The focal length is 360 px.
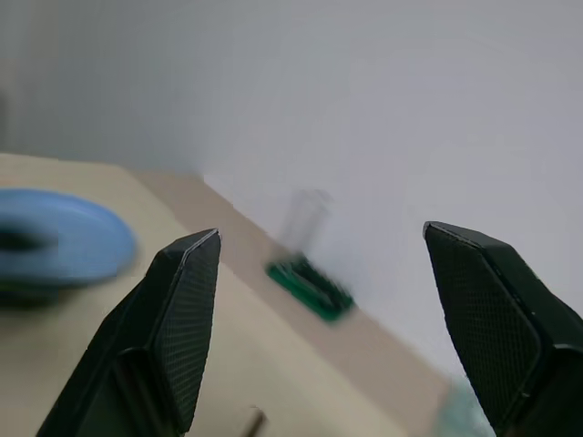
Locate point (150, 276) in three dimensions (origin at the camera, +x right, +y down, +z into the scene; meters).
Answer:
(-0.027, 0.011, 0.070)

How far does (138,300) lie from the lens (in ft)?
0.214

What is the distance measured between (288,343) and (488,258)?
1.481 feet

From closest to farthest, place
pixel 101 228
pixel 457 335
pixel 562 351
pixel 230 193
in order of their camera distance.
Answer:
pixel 562 351 → pixel 457 335 → pixel 101 228 → pixel 230 193

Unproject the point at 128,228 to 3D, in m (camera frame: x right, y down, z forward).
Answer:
(-0.236, 0.015, 0.535)

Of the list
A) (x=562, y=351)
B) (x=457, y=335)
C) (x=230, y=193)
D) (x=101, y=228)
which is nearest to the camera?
(x=562, y=351)

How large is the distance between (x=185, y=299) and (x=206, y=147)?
2.670 feet

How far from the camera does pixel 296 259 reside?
717mm

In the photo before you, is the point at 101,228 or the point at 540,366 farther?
the point at 101,228

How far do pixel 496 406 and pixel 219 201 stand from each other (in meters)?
0.820

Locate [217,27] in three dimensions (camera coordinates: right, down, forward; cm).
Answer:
(-15.6, -42.7, 79.9)

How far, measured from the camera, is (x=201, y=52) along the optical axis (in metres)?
0.824

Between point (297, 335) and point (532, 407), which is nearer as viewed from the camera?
point (532, 407)

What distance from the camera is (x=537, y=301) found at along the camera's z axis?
0.204ft

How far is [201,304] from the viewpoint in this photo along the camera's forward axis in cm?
8.3

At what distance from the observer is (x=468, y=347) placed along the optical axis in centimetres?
7.9

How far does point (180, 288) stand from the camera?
0.070 metres

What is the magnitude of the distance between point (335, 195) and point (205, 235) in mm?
612

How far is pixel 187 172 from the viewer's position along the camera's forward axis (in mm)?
884

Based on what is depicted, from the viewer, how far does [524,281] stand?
6.6 cm

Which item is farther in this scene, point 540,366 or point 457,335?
point 457,335

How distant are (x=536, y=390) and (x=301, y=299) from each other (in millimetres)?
557
